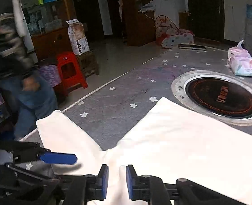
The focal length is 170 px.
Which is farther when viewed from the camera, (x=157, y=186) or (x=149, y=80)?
(x=149, y=80)

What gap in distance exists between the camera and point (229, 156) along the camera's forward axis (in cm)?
24.9

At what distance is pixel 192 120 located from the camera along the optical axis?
0.339 m

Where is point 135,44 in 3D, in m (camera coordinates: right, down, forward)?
(0.235, -1.398, 3.842)

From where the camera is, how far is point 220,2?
133.61 inches

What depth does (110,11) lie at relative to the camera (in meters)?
4.411

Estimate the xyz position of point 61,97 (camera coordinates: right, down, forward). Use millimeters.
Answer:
(-781, -80, 1951)

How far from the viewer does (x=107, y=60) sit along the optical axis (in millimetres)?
3050

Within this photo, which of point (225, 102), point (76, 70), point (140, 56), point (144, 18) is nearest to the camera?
point (225, 102)

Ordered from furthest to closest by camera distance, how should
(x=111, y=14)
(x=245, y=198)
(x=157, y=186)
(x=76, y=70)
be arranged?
(x=111, y=14)
(x=76, y=70)
(x=245, y=198)
(x=157, y=186)

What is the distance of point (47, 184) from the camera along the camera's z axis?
0.076 m

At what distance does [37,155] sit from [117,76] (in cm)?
218.1

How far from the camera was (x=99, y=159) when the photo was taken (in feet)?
0.893

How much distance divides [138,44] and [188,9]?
6.436 ft

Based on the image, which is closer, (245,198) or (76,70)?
(245,198)

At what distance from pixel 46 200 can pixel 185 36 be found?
361.6 cm

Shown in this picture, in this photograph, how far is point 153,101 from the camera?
1.421 feet

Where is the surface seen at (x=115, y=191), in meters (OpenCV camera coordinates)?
(-0.014, 0.124, 0.212)

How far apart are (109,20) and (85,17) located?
71.3 cm

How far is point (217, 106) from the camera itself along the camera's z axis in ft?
1.301

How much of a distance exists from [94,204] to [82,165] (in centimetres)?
8.9

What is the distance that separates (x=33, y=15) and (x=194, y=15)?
4.030 m

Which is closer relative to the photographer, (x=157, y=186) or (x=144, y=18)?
(x=157, y=186)
